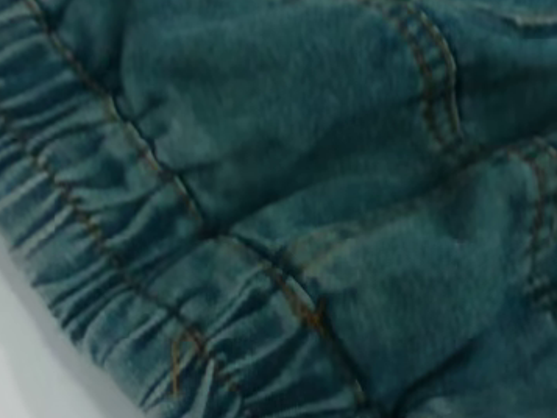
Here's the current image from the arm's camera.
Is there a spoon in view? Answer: No, there is no spoon in view.
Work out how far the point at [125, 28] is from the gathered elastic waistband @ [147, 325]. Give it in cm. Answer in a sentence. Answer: The Euclidean distance from the point at [125, 28] to the gathered elastic waistband @ [147, 325] measures 8.6 cm.
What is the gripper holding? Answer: No gripper is visible, so nothing can be seen being held.
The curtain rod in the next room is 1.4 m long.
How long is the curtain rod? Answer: 1.4 m
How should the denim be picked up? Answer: Pinch a fold and lift gently.
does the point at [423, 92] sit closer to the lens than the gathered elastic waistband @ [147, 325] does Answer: No.
